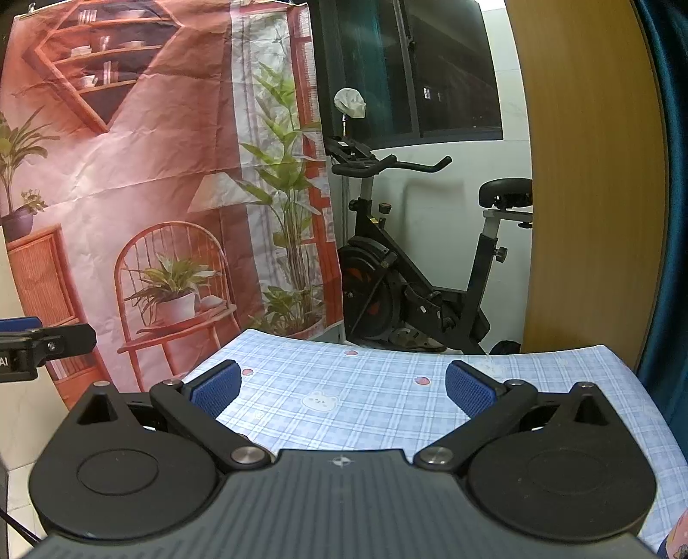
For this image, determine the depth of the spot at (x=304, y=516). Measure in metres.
0.041m.
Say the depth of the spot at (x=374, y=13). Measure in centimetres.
142.5cm.
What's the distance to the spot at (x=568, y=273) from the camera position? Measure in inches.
22.1in.
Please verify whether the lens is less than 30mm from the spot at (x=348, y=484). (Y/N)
N.
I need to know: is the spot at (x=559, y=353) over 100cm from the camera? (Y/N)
N.
